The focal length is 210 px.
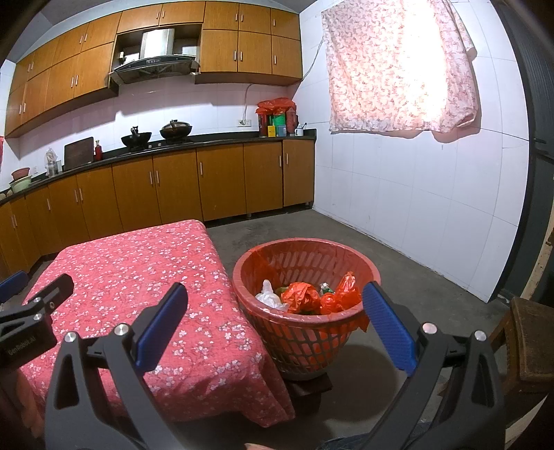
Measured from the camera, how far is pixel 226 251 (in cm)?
149.0

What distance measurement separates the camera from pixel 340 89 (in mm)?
1500

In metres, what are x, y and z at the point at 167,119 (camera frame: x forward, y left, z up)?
(1.819, 1.142, 1.115)

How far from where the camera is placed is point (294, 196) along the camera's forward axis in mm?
2154

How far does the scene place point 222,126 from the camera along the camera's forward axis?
211.4 cm

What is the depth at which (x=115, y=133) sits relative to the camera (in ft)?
5.244

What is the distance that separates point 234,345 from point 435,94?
4.788 feet

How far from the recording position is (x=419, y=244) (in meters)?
1.188

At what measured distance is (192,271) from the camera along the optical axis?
38.9 centimetres

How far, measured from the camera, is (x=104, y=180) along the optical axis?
1.308 metres

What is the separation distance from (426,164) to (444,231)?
42.6 centimetres

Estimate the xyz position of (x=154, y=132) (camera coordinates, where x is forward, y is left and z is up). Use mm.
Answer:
(1805, 1263, 980)

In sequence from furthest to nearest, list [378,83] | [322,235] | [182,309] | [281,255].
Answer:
[322,235], [378,83], [281,255], [182,309]

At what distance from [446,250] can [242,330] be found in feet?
4.330

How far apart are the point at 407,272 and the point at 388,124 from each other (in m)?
0.999

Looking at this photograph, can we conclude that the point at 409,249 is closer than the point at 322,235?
Yes

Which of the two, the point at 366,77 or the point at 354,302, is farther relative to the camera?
the point at 366,77

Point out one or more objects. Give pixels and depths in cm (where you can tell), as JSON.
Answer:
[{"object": "wooden stool", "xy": [533, 335]}, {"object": "white tiled wall", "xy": [432, 193], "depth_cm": 103.6}, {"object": "red slatted basket", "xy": [364, 264], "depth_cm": 41.6}, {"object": "white bag", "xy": [268, 294], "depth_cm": 39.8}, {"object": "flowered curtain", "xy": [398, 65], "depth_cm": 93.6}]
